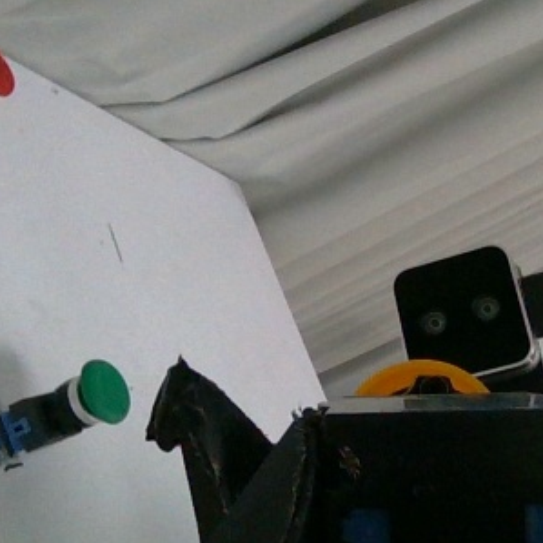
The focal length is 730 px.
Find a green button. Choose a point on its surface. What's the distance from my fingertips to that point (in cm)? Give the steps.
Where the fingertips would meet: pixel (436, 422), depth ≈ 10.2 cm
Green button: pixel (104, 394), depth ≈ 40.6 cm
Ahead = object depth - fingertip depth = 40.6 - 10.2 = 30.4 cm
Right of the fingertips ≈ -16.0 cm
Down from the fingertips ≈ 4.9 cm
Straight-line distance = sqrt(ahead^2 + right^2 + down^2) = sqrt(30.4^2 + (-16.0)^2 + 4.9^2) = 34.7 cm
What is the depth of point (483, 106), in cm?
99.2
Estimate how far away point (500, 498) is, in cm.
8.8
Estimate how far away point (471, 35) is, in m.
0.785
